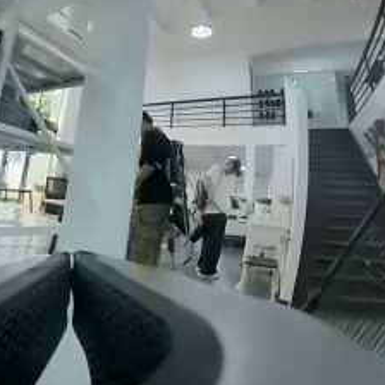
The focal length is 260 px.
* **camera depth of the spot at [88, 98]:** 3.4 ft
* **camera depth of the spot at [69, 356]:** 3.3 ft
* **camera depth of the spot at [123, 88]:** 3.4 ft
* **camera depth of the spot at [224, 7]:** 19.3 ft
* **camera depth of the spot at [152, 143]:** 7.1 ft
* **camera depth of the spot at [224, 225]:** 11.6 ft
* **the spot at [279, 129] depth value:** 20.7 ft
